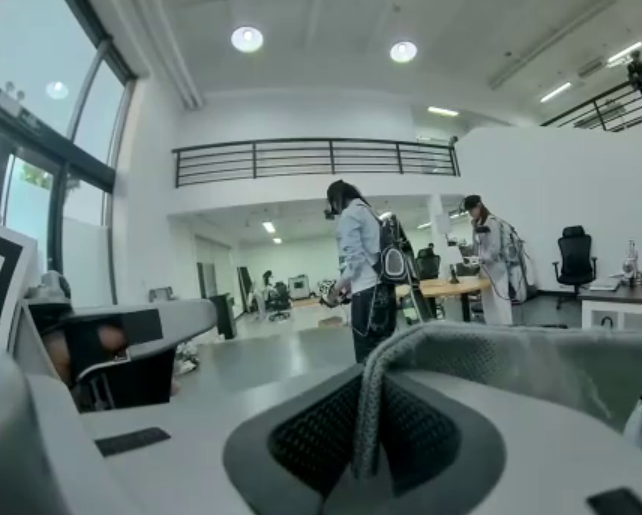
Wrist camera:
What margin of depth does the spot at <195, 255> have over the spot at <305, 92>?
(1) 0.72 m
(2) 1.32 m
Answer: (1) 0.72 m
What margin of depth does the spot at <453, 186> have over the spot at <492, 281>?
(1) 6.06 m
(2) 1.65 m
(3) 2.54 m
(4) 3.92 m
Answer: (3) 2.54 m
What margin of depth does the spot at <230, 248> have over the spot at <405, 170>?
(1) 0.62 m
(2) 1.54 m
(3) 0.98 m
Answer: (2) 1.54 m
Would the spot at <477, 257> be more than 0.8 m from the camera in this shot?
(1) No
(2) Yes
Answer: (2) Yes
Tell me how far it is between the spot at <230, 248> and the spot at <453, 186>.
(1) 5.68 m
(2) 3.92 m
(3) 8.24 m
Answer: (1) 5.68 m
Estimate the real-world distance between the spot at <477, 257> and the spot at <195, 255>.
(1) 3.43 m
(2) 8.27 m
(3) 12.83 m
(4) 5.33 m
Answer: (4) 5.33 m
